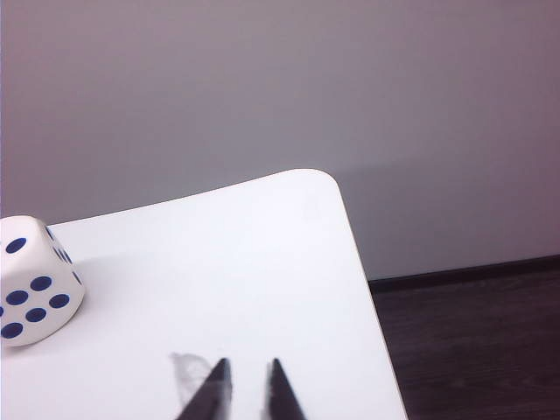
Q: i need the depth for the dice
A: 321 millimetres
Q: How far does the dice sit to either side of the jaws?
A: left 198 millimetres
